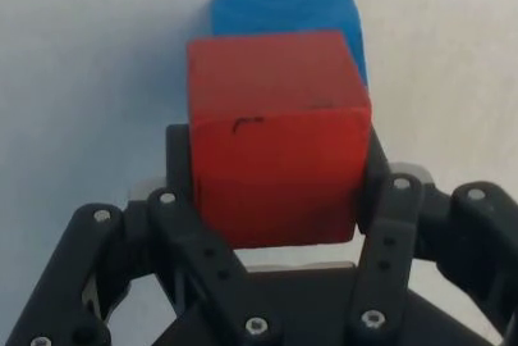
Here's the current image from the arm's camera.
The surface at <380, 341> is 19 cm above the table.
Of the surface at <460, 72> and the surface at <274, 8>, the surface at <460, 72> is lower.
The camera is 28 cm above the table.
